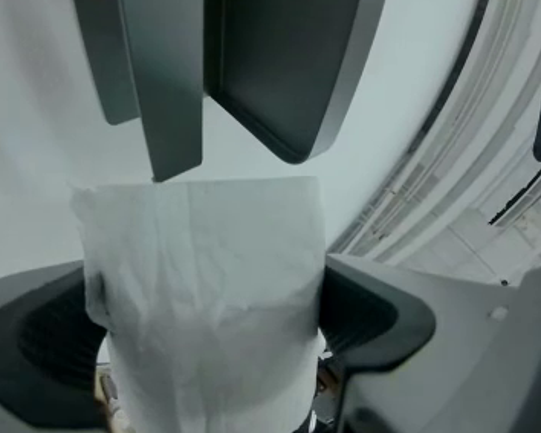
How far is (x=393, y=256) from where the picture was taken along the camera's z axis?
2049 millimetres

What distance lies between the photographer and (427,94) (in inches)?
34.72

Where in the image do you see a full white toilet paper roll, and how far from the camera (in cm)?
(204, 309), 8.1 cm

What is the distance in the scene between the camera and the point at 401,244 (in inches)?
77.14

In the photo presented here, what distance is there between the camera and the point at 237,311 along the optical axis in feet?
0.278

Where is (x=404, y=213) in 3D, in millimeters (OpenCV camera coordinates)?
(1052, 18, 1806)

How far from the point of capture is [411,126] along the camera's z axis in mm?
1074

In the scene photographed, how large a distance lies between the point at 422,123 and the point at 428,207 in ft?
1.867

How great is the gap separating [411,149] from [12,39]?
1888 mm

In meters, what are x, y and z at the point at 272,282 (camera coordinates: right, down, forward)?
(0.001, 0.025, 0.090)

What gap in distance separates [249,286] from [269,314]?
0.047 feet

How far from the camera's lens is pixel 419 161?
1495 mm

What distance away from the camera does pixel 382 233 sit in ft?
6.848

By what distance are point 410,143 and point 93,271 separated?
1741 millimetres

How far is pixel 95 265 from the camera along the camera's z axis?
0.242ft
